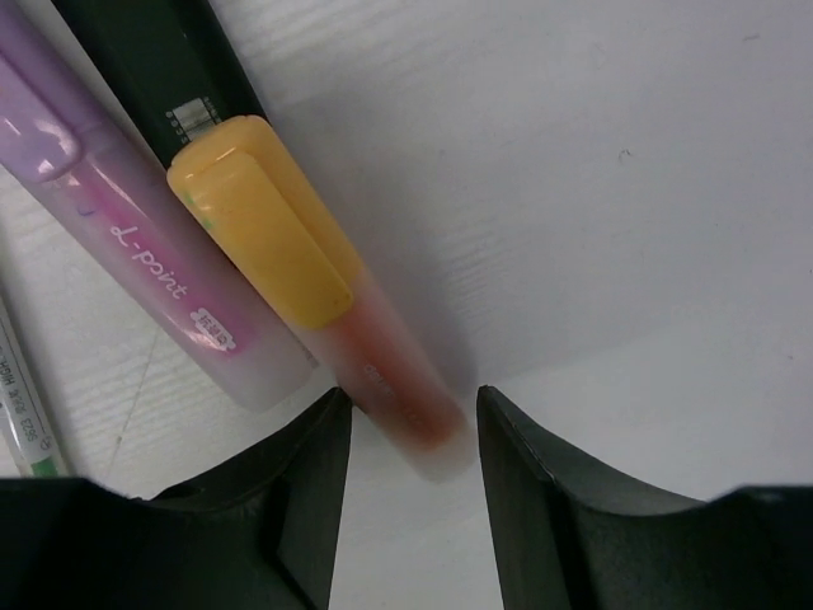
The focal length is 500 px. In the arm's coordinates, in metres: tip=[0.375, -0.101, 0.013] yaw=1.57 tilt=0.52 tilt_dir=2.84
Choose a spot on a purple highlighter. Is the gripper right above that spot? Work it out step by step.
Purple highlighter: at (140, 242)
Spot straight below the gripper: (412, 373)
Gap right in the image ≈ -0.064 m
Gap up in the image ≈ 0.045 m
Image right, in the arm's axes = (cos(yaw), sin(yaw)) = (cos(1.57), sin(1.57)) = (0.001, 1.000)
Image up, in the arm's axes = (-sin(yaw), cos(yaw)) = (-1.000, 0.001)
Move = gap right · image right + gap up · image up = -0.064 · (0.001, 1.000) + 0.045 · (-1.000, 0.001) = (-0.045, -0.064) m
Target = tip + move = (0.375, -0.101) + (-0.045, -0.064) = (0.330, -0.165) m
Length of the move = √((-0.045)² + (-0.064)²) = 0.078 m
Lined up (within 0.02 m)? 0.078 ≥ 0.02, so no
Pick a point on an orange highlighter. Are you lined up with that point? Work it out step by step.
Orange highlighter: at (404, 388)
Spot straight below the gripper: (412, 373)
Gap right in the image ≈ -0.005 m
Gap up in the image ≈ 0.005 m (as if seen from straight overhead; perspective puts the point's pixel below the landing spot)
Image right, in the arm's axes = (cos(yaw), sin(yaw)) = (cos(1.57), sin(1.57)) = (0.001, 1.000)
Image up, in the arm's axes = (-sin(yaw), cos(yaw)) = (-1.000, 0.001)
Move = gap right · image right + gap up · image up = -0.005 · (0.001, 1.000) + 0.005 · (-1.000, 0.001) = (-0.005, -0.005) m
Target = tip + move = (0.375, -0.101) + (-0.005, -0.005) = (0.370, -0.106) m
Length of the move = √((-0.005)² + (-0.005)²) = 0.007 m
Lined up (within 0.02 m)? 0.007 < 0.02, so yes
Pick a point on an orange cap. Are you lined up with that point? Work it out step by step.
Orange cap: at (261, 216)
Spot straight below the gripper: (412, 373)
Gap right in the image ≈ -0.034 m
Gap up in the image ≈ 0.053 m
Image right, in the arm's axes = (cos(yaw), sin(yaw)) = (cos(1.57), sin(1.57)) = (0.001, 1.000)
Image up, in the arm's axes = (-sin(yaw), cos(yaw)) = (-1.000, 0.001)
Move = gap right · image right + gap up · image up = -0.034 · (0.001, 1.000) + 0.053 · (-1.000, 0.001) = (-0.053, -0.034) m
Target = tip + move = (0.375, -0.101) + (-0.053, -0.034) = (0.322, -0.135) m
Length of the move = √((-0.053)² + (-0.034)²) = 0.063 m
Lined up (within 0.02 m)? 0.063 ≥ 0.02, so no
